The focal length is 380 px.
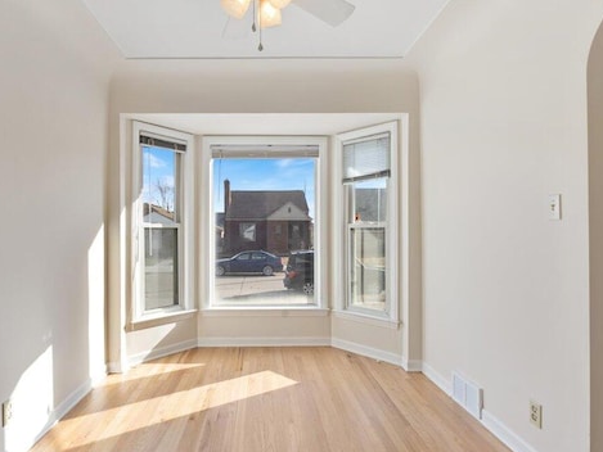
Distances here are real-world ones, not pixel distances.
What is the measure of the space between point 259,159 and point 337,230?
3.61ft

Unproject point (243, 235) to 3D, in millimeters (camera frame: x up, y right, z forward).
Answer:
(-104, -628, 4009)

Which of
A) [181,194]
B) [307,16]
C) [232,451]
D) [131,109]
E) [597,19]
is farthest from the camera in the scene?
[181,194]

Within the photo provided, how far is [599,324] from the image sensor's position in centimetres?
174

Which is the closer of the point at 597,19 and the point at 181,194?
the point at 597,19

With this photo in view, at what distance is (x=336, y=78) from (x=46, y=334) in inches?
114

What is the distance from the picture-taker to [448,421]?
2.49m

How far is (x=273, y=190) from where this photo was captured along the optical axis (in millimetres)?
4052

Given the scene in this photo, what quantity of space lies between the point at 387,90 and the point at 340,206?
1.17 metres

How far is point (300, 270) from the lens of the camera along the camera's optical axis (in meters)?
4.09

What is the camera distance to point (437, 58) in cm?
303

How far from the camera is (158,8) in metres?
2.27

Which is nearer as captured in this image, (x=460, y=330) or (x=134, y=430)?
(x=134, y=430)

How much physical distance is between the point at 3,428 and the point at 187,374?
147 cm

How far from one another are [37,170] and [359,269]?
2873mm

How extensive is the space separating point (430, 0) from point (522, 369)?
2152 mm

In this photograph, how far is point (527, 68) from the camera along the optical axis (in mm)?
2112

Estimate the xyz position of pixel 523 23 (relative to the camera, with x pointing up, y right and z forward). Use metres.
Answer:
(1.05, 1.14, 2.14)

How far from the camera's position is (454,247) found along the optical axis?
284 centimetres

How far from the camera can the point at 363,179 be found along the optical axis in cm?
383

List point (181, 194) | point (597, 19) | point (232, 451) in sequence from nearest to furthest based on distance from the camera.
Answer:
1. point (597, 19)
2. point (232, 451)
3. point (181, 194)

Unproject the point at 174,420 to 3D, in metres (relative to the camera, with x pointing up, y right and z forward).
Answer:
(-1.24, -0.81, 2.33)

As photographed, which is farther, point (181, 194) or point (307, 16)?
point (181, 194)
